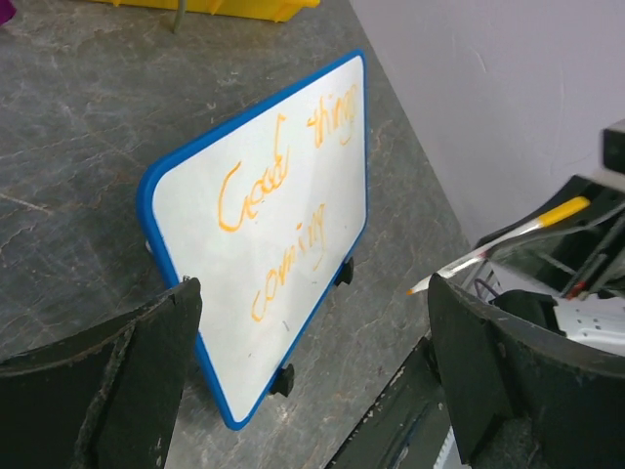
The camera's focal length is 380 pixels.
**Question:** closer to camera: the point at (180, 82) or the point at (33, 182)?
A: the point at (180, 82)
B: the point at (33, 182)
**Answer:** B

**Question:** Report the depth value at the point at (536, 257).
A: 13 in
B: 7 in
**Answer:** A

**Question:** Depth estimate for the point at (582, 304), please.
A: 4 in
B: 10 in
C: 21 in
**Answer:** C

